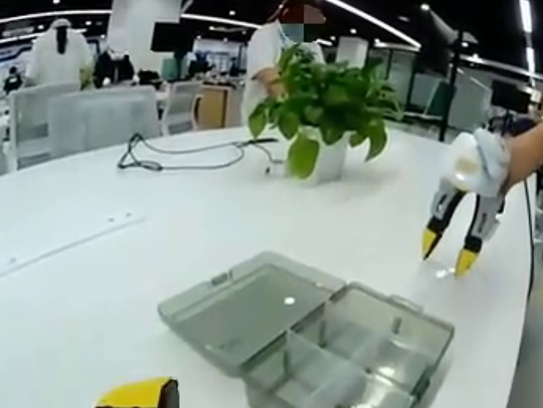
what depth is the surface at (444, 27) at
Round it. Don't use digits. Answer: Sixty-seven inches
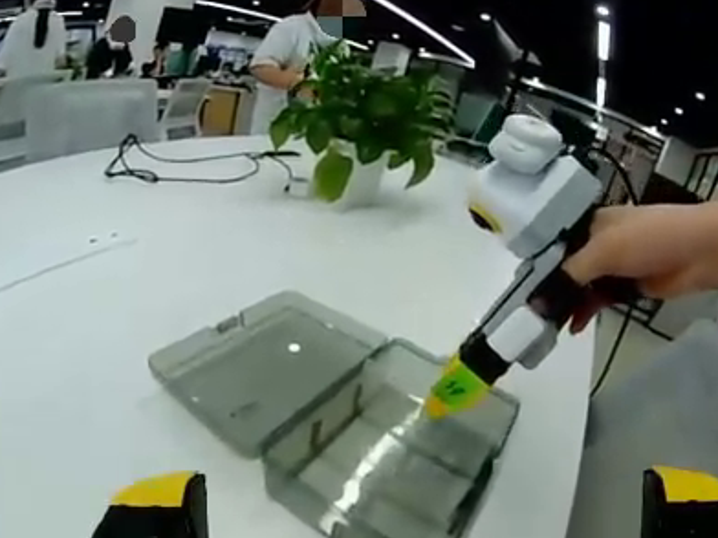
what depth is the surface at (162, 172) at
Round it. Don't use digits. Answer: Twenty-nine inches
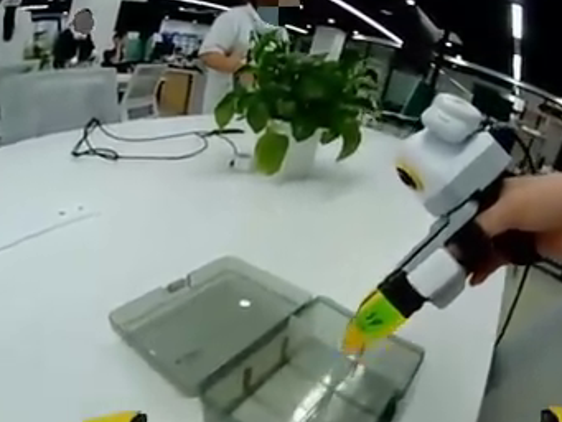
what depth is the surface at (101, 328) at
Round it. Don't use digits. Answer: Eleven inches
